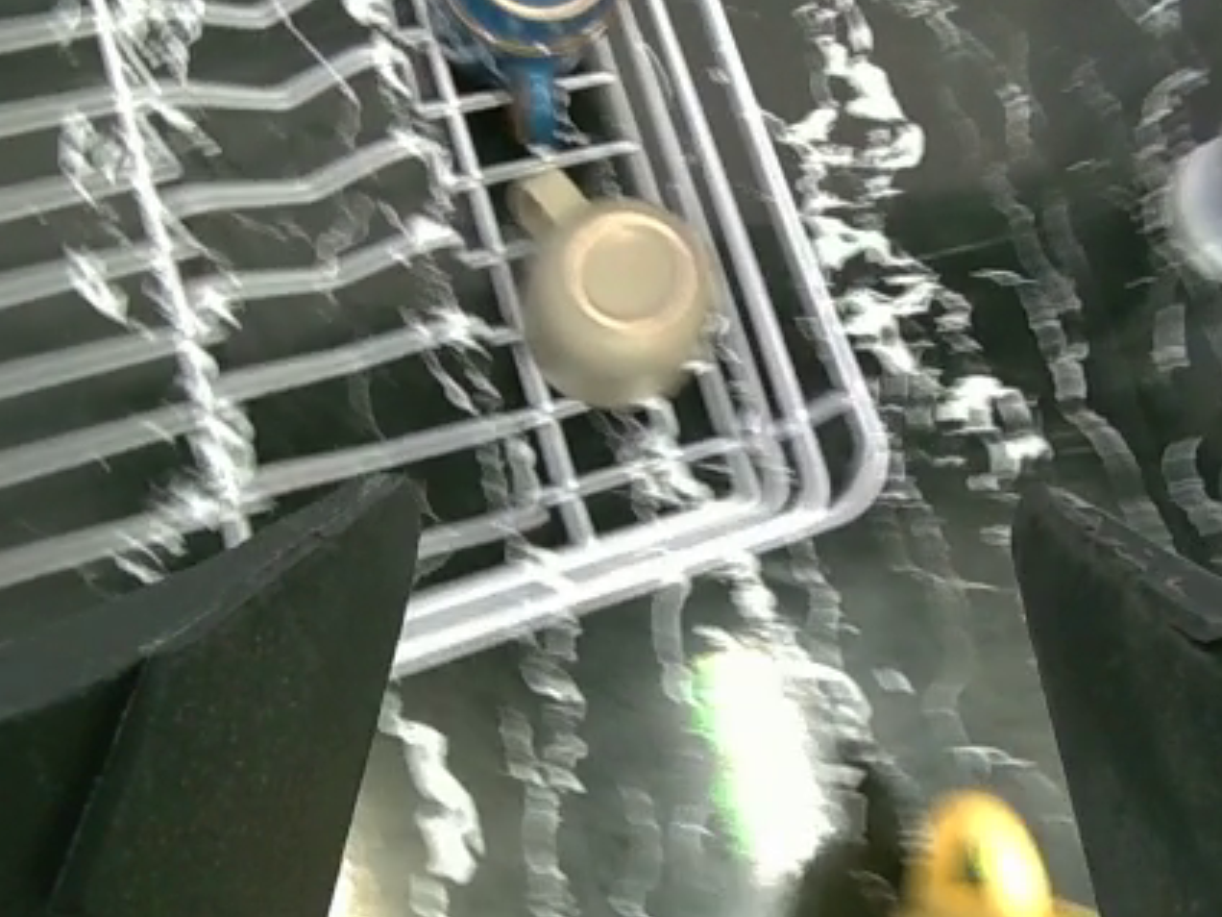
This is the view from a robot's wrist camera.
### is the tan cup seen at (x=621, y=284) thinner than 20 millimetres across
No.

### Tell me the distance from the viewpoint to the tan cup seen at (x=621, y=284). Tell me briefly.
About 356 millimetres.

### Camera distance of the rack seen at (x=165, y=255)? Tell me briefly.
I'd estimate 408 millimetres.

